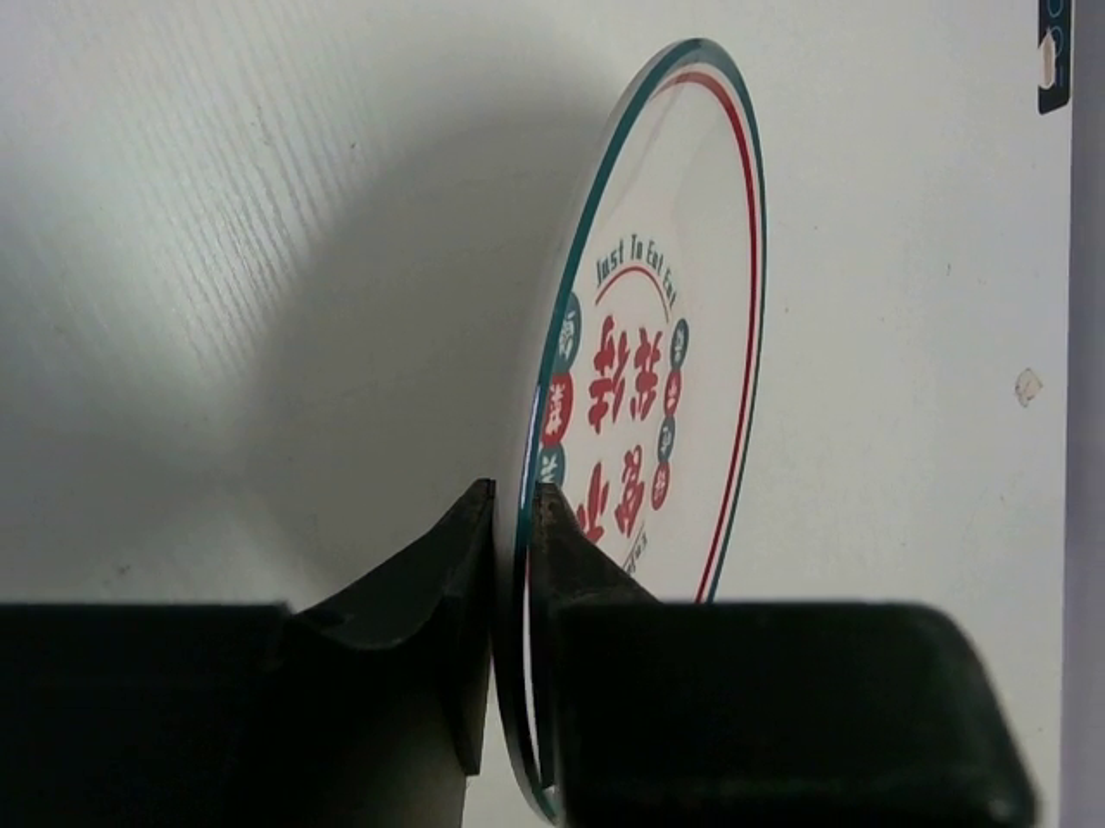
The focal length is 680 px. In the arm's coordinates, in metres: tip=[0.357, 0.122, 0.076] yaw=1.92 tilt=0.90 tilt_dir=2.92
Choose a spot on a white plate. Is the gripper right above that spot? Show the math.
White plate: pixel (639, 370)
Going straight down, the gripper lands at: (404, 448)
Gap right in the picture ≈ 0.057 m
Gap up in the picture ≈ 0.023 m
Picture right, in the arm's axes = (cos(yaw), sin(yaw)) = (cos(1.92), sin(1.92)) = (-0.342, 0.940)
Picture up, in the arm's axes = (-sin(yaw), cos(yaw)) = (-0.940, -0.342)
Move = gap right × picture right + gap up × picture up = 0.057 × (-0.342, 0.940) + 0.023 × (-0.940, -0.342) = (-0.041, 0.046) m
New position = tip + move = (0.357, 0.122) + (-0.041, 0.046) = (0.316, 0.168) m
Distance to move = √((-0.041)² + 0.046²) = 0.062 m
Lined up (within 0.02 m)? 0.062 ≥ 0.02, so no
